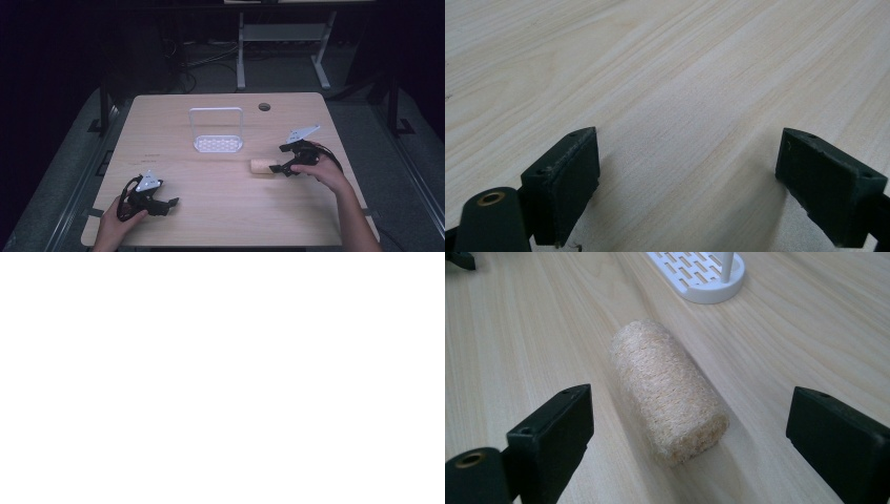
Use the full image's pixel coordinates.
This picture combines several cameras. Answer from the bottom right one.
To fit around the loofah at (669, 396), the fingers should spread 43mm.
End to end, the loofah at (669, 396) spans about 89mm.
The range from the camera to the white slotted rack at (696, 276) is 226mm.
